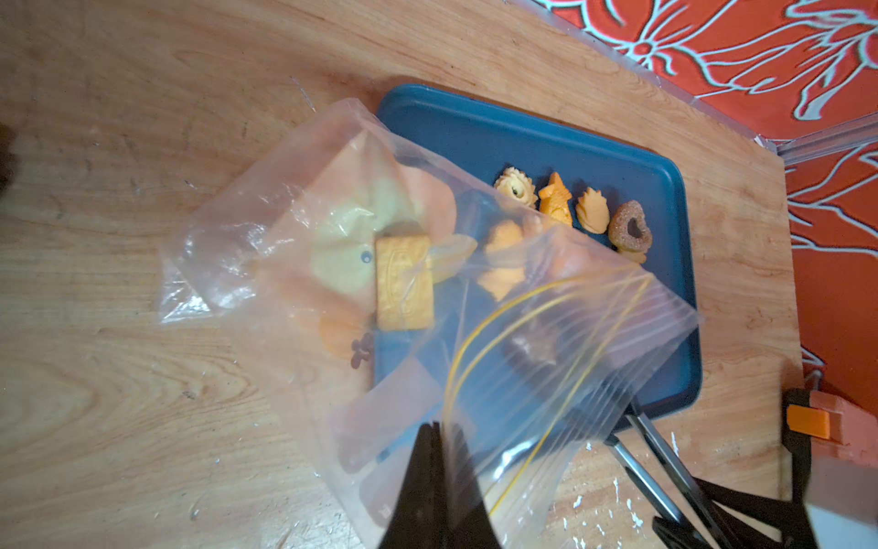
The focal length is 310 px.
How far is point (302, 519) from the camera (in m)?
0.181
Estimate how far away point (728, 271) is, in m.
0.436
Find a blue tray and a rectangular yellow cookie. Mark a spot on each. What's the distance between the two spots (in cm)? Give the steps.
Blue tray: at (489, 138), depth ≈ 26.6 cm
Rectangular yellow cookie: at (404, 279), depth ≈ 20.4 cm
Difference across the image ≈ 12.9 cm
Depth difference = 26.6 - 20.4 = 6.2 cm
Straight-line distance = √(difference across the image² + depth difference²) = √(12.9² + 6.2²) = 14.3 cm
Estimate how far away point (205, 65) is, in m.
0.182
